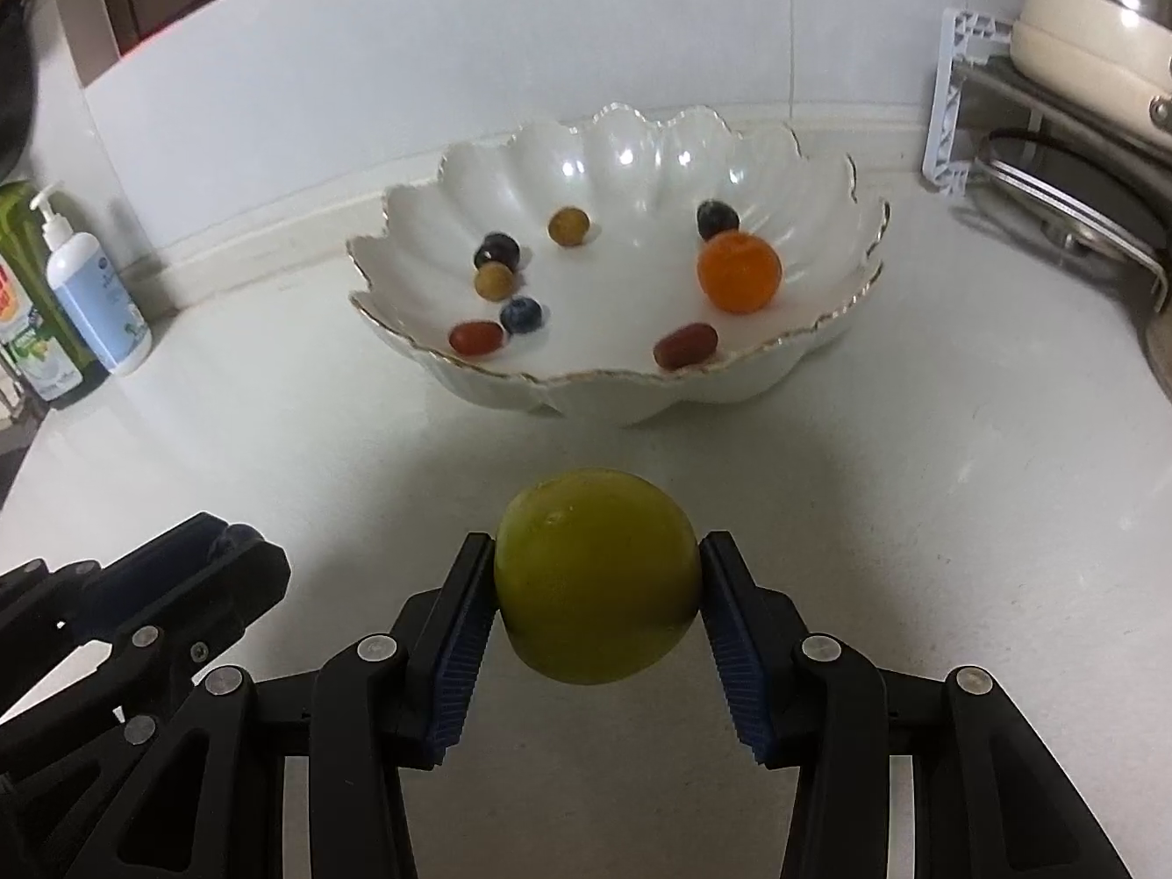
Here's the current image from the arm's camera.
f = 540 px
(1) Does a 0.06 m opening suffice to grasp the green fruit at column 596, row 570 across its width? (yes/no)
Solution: yes
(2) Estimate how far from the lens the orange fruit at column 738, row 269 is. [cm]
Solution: 26.5 cm
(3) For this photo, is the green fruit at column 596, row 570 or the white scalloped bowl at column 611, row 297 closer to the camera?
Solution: the green fruit
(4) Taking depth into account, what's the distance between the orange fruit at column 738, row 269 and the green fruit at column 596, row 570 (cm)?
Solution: 20.7 cm
